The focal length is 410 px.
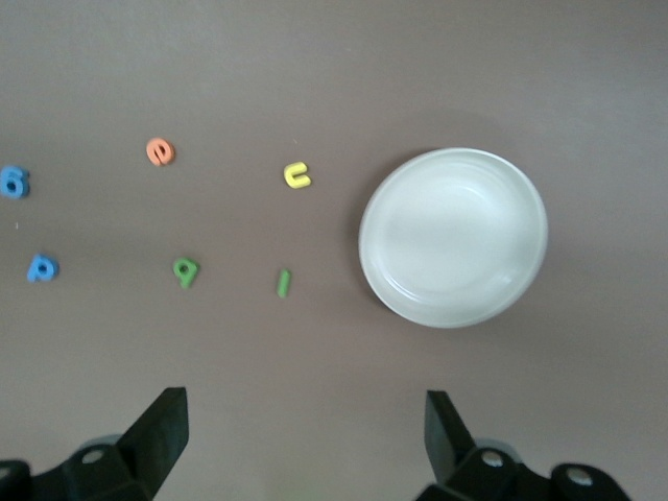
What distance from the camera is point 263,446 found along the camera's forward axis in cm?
54.6

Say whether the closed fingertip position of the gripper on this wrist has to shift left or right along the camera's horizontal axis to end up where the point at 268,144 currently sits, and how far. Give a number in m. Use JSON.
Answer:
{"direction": "left", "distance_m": 0.061}

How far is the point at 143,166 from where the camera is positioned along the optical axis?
432 millimetres

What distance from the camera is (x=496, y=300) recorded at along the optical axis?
17.99 inches

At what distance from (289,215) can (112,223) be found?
20.1 centimetres

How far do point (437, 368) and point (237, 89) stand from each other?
39.9 cm

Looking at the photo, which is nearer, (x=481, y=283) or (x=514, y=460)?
(x=514, y=460)

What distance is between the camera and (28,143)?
0.43m

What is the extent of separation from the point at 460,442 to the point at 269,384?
1.427ft

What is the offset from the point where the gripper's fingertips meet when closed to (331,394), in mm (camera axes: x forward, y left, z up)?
(355, -4, -123)

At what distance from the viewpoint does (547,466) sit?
0.55 m

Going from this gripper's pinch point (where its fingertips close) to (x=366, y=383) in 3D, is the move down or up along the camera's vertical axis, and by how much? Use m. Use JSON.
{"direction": "down", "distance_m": 0.108}

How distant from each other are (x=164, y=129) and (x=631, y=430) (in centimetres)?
69.0

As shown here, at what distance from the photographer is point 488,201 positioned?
43.6 cm

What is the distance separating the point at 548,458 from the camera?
1.798ft

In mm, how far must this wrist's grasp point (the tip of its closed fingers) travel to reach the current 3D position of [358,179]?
307

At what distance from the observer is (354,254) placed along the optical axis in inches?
18.17

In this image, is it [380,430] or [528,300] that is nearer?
[528,300]

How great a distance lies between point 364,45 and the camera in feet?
1.30

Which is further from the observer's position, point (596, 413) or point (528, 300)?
point (596, 413)

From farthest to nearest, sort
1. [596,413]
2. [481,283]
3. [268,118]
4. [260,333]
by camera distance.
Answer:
[596,413] > [260,333] > [481,283] > [268,118]

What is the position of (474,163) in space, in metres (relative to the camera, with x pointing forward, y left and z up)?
(0.417, -0.143, 0.092)

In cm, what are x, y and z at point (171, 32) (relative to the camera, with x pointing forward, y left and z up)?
(39.4, 16.2, 21.6)

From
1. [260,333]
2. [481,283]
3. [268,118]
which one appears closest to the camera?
[268,118]

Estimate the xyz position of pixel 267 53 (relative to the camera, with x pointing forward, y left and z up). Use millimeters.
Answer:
(399, 68, 197)

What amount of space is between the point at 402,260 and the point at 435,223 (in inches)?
2.15

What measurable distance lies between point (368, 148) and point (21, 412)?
567mm
